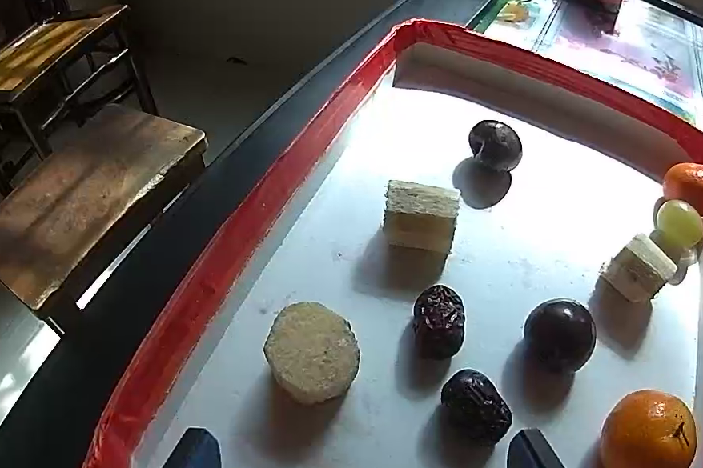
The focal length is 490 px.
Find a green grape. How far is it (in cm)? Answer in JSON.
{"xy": [679, 222], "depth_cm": 20.4}
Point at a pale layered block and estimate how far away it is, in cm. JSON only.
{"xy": [422, 218], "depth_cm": 18.6}
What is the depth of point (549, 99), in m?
0.257
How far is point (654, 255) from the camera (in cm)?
18.0
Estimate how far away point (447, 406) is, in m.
0.161
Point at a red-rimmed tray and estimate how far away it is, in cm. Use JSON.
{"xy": [145, 372], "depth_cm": 15.0}
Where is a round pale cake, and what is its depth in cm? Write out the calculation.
Pixel: (311, 352)
Edges: (294, 303), (330, 401)
Apparent span = √((330 − 294)² + (401 − 303)²) = 104 px
Real span ≈ 3.5 cm
Distance from the camera = focal length × real span / apparent span = 490 × 3.5 / 104 = 16.5 cm
